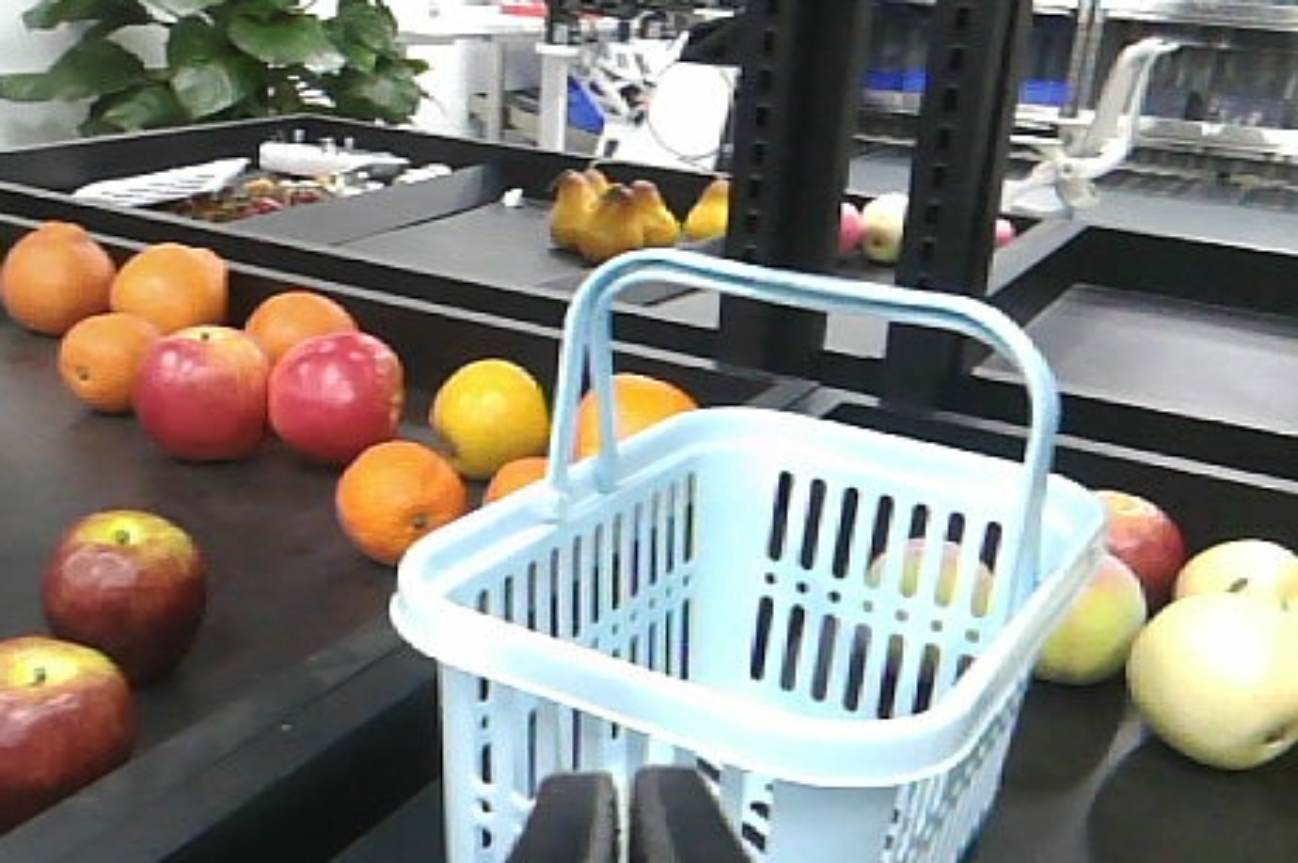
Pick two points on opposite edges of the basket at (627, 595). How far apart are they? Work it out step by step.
True size ≈ 21.3 cm
Edges: (405, 556), (1030, 668)
Apparent size = √((1030 - 405)² + (668 - 556)²) = 635 px
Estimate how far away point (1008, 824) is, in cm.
63.1
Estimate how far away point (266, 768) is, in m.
0.51
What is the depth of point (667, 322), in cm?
116.9
